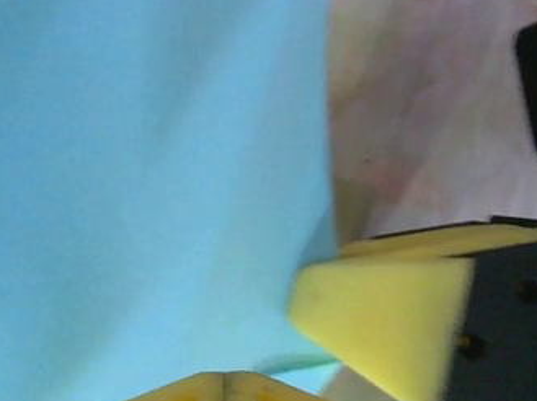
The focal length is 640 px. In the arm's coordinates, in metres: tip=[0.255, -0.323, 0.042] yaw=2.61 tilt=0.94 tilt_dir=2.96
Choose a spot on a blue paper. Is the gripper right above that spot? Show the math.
Blue paper: at (147, 180)
Going straight down, the gripper lands at: (103, 311)
Offset right in the picture ≈ 0.012 m
Offset up in the picture ≈ 0.022 m
Picture right, in the arm's axes = (cos(yaw), sin(yaw)) = (cos(2.61), sin(2.61)) = (-0.862, 0.507)
Picture up, in the arm's axes = (-sin(yaw), cos(yaw)) = (-0.507, -0.862)
Move = offset right × picture right + offset up × picture up = 0.012 × (-0.862, 0.507) + 0.022 × (-0.507, -0.862) = (-0.021, -0.013) m
New position = tip + move = (0.255, -0.323) + (-0.021, -0.013) = (0.234, -0.336) m
Length of the move = √((-0.021)² + (-0.013)²) = 0.025 m
Lined up (within 0.02 m)? 0.025 ≥ 0.02, so no
